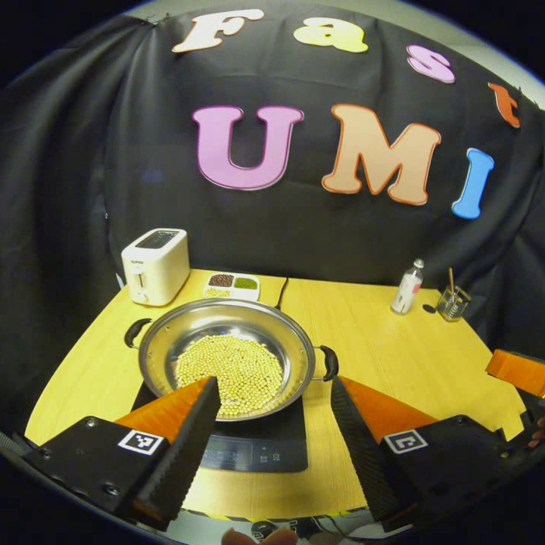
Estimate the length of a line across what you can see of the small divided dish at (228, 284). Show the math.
Actual span ≈ 15.8 cm
Edge pixels: (205, 284), (259, 288)
Apparent span = √((259 − 205)² + (288 − 284)²) = 54 px
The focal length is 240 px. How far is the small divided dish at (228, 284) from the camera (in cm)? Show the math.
Distance from the camera = focal length × actual span ÷ apparent span = 240 × 15.8 ÷ 54 = 70.2 cm
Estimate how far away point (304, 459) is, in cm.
23.7
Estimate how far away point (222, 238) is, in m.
0.72
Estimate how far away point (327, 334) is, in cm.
56.1
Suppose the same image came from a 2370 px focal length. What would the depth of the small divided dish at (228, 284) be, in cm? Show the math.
Distance from the camera = focal length × actual span ÷ apparent span = 2370 × 15.8 ÷ 54 = 693.4 cm
